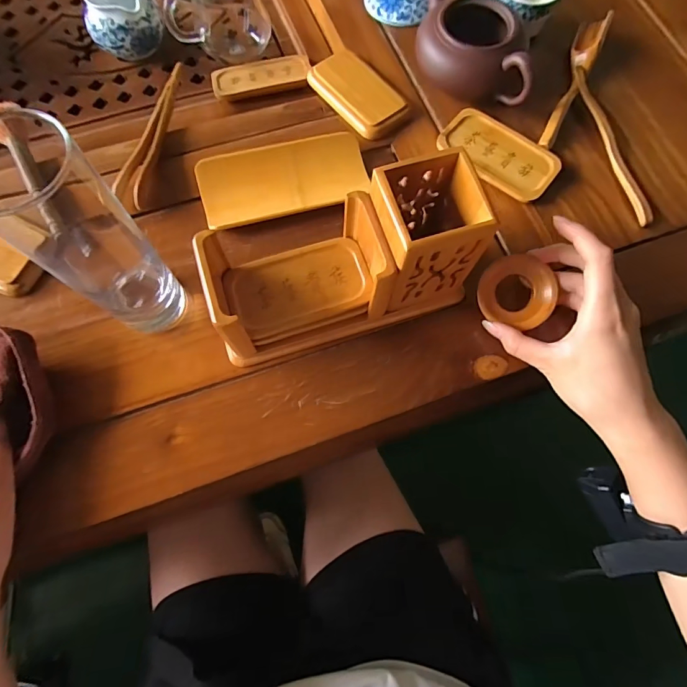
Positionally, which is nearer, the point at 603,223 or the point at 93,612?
the point at 603,223

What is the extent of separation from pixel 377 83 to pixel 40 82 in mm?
390

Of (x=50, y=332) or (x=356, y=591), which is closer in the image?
(x=50, y=332)

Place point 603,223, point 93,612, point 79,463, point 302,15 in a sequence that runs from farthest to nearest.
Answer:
point 93,612
point 302,15
point 603,223
point 79,463

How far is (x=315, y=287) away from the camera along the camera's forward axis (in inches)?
12.49

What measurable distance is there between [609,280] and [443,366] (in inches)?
4.91

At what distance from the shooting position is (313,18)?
0.504 m

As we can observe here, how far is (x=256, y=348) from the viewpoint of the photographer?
1.048 feet

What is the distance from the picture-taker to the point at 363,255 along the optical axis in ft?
1.067

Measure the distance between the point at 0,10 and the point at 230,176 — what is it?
0.437 m

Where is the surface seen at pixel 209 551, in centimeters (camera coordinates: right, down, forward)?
(-15.9, 24.8, 49.8)

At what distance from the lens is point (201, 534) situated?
1.625 ft

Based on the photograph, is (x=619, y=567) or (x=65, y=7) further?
(x=65, y=7)

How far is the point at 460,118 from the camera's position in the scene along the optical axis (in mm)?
399

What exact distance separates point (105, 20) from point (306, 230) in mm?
341

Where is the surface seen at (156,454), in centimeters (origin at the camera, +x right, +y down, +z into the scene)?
(-13.6, 8.1, 30.5)

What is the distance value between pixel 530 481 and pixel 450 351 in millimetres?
643

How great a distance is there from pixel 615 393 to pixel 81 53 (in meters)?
0.650

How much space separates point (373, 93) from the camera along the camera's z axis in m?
0.405

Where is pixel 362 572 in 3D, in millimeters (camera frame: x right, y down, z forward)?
(24, 290, 530)

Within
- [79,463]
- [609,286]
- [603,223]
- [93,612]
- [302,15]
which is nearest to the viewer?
[609,286]

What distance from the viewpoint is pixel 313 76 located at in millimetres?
423

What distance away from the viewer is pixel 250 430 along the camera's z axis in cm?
31.2
